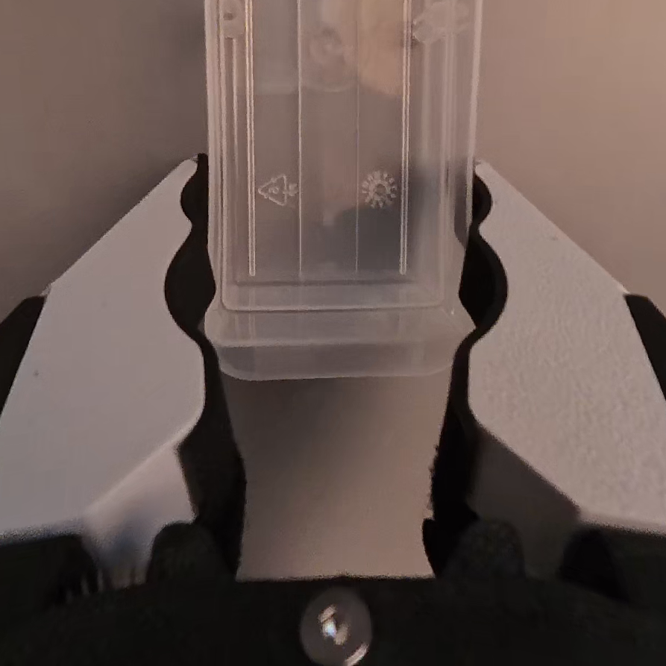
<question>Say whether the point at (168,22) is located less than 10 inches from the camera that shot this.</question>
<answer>Yes</answer>
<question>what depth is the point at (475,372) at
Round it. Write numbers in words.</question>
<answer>Three inches</answer>
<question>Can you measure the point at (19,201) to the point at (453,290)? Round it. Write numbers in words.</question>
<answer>Four inches</answer>
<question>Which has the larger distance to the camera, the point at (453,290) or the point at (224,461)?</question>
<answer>The point at (453,290)</answer>
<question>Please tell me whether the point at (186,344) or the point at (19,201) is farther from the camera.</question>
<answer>The point at (19,201)</answer>
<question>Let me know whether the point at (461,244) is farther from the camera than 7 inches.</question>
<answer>No</answer>
